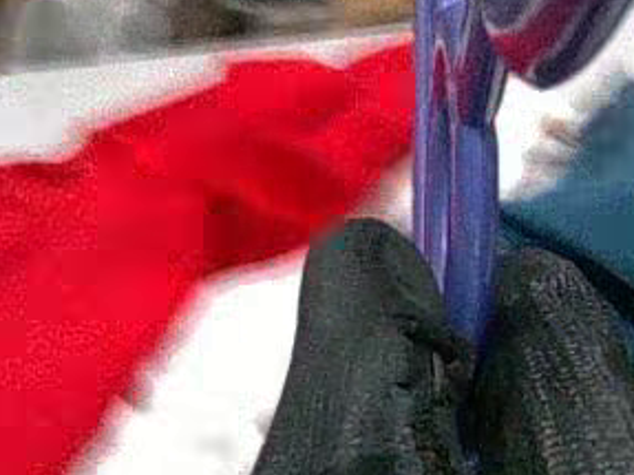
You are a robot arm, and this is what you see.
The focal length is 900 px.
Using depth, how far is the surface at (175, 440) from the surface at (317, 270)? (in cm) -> 20.2 centimeters
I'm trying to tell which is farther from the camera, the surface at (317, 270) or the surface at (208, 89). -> the surface at (208, 89)
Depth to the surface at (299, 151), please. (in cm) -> 38.5 centimeters
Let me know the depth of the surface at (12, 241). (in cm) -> 36.3 centimeters
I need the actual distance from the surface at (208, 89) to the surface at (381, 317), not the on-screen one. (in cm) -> 42.2 centimeters
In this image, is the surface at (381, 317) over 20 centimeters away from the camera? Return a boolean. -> false
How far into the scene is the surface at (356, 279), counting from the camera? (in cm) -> 8.0 centimeters
